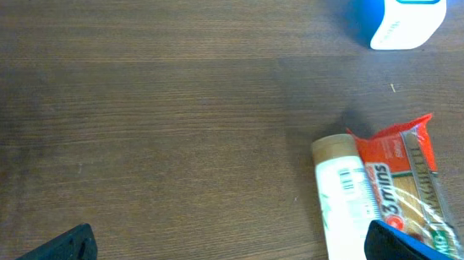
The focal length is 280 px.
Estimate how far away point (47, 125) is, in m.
0.317
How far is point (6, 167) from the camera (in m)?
0.295
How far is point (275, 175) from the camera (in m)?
0.321
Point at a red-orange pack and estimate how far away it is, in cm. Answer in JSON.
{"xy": [395, 153], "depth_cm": 28.9}
